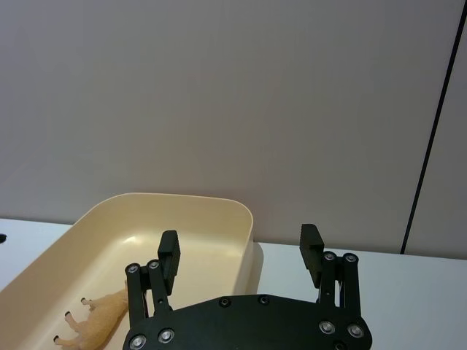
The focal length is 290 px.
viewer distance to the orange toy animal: 13.4 inches
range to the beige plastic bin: 16.4 inches
